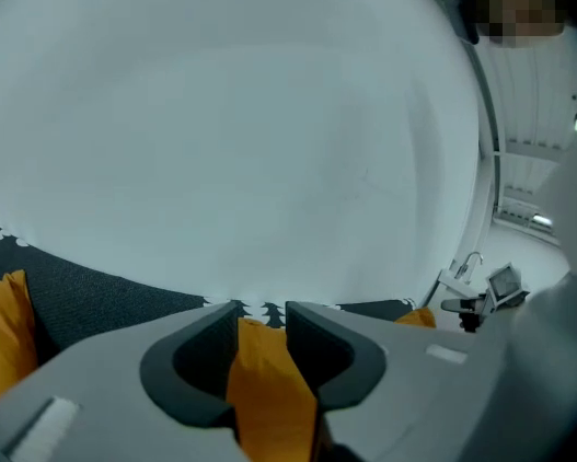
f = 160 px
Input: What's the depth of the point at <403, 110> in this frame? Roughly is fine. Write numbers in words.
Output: Thirteen inches
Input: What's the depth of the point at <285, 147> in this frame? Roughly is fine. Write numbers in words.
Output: Ten inches
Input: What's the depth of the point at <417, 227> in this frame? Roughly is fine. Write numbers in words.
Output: Twenty inches
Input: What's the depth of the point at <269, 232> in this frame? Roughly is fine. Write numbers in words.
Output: Eleven inches
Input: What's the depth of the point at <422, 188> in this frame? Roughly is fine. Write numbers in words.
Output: Eighteen inches
